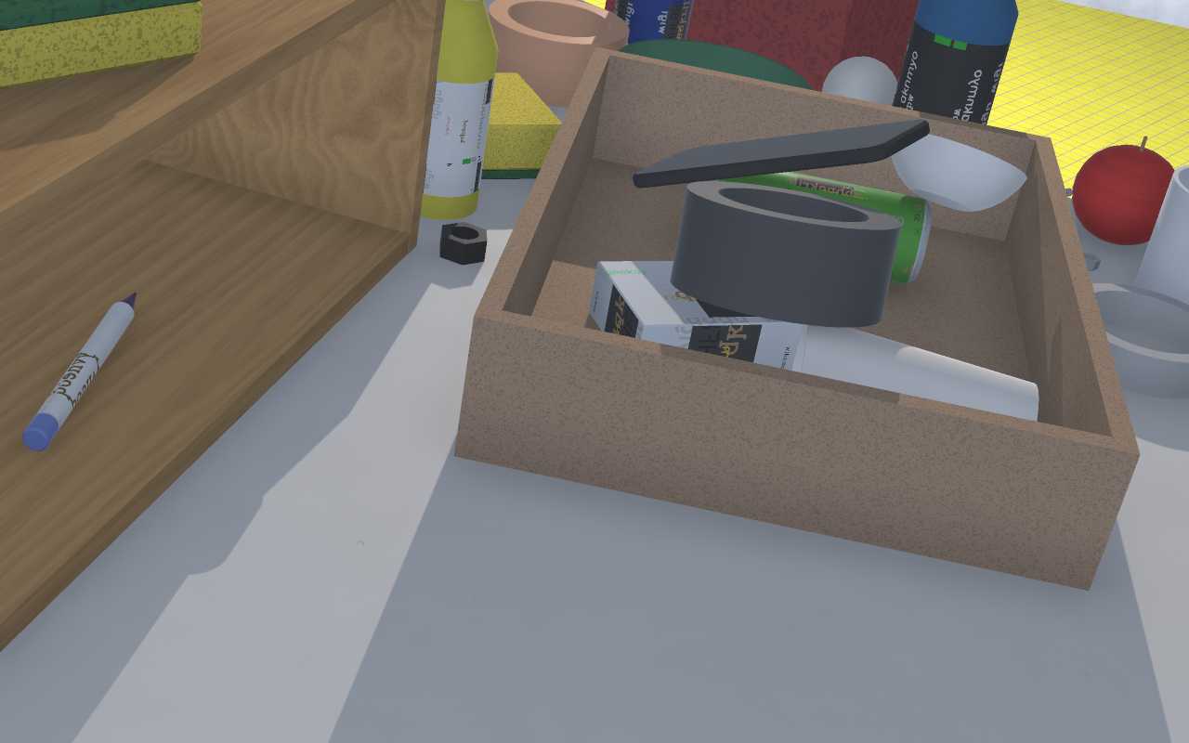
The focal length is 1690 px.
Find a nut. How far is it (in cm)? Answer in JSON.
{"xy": [463, 243], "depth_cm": 96.0}
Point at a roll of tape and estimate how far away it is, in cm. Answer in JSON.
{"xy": [552, 53], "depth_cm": 119.0}
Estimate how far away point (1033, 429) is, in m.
0.747
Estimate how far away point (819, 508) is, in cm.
77.8
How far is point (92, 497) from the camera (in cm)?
69.8
